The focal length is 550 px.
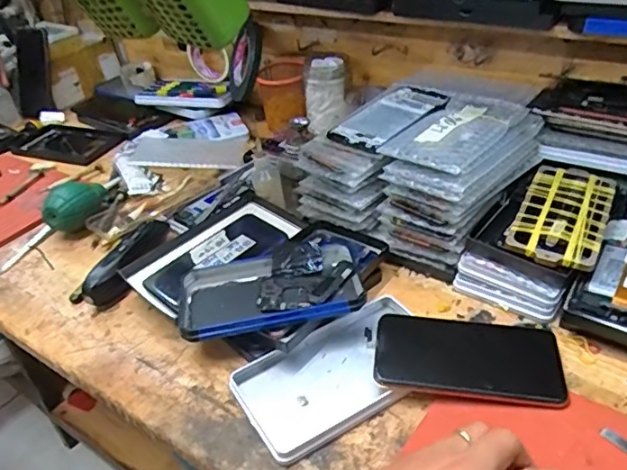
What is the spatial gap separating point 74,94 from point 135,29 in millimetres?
559

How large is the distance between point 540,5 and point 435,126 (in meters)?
0.160

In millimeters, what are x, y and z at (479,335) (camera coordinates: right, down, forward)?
(147, 89, 490)

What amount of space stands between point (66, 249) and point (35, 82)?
432 mm

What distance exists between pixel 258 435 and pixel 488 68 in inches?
19.95

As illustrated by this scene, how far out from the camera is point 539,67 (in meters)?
0.667

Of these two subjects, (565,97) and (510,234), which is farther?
(565,97)

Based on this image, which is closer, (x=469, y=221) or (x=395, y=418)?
(x=395, y=418)

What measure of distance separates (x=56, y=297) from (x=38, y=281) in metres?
0.046

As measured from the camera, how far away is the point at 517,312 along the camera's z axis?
20.87 inches

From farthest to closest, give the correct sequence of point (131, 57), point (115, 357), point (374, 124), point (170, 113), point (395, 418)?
point (131, 57), point (170, 113), point (374, 124), point (115, 357), point (395, 418)

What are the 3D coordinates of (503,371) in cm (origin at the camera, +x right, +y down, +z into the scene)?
(15.7, 11.3, 45.9)

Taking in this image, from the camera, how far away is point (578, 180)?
587 mm

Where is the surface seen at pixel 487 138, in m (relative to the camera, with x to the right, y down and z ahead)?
(0.176, -0.098, 0.558)

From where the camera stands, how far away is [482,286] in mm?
545

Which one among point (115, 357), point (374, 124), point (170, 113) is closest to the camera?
point (115, 357)

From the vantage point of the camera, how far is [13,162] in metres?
0.858

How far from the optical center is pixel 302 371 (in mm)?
500

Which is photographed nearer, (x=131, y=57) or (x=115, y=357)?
(x=115, y=357)

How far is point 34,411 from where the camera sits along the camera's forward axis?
1.276m

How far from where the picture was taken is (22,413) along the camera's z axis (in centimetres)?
128.3

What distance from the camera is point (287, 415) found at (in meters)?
0.459

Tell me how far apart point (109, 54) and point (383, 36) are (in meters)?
0.557
